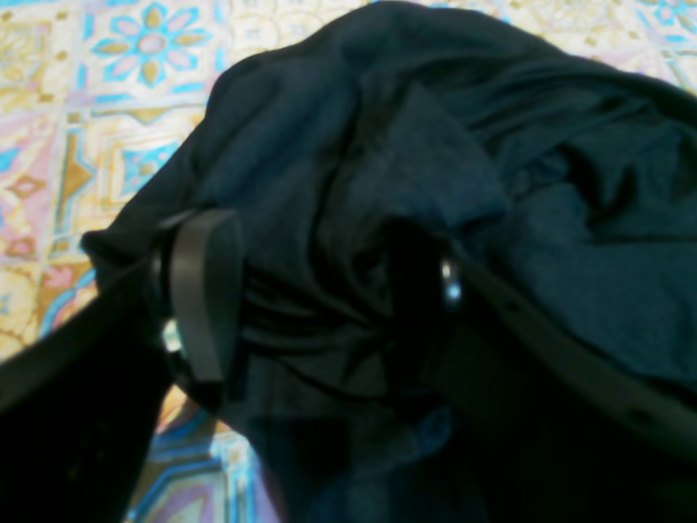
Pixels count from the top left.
greater camera distance (the spot at pixel <533, 146>, the spot at pixel <88, 156>) = spot at pixel <88, 156>
the t-shirt at <460, 189> / the spot at pixel <103, 153> distance (cm) = 17.5
the t-shirt at <460, 189> camera range (cm) = 14.2
the spot at pixel <258, 194> observed depth (cm) = 13.4
camera depth of the spot at pixel <88, 190> (cm) = 18.4
distance camera to the spot at pixel <661, 338> (cm) = 14.9
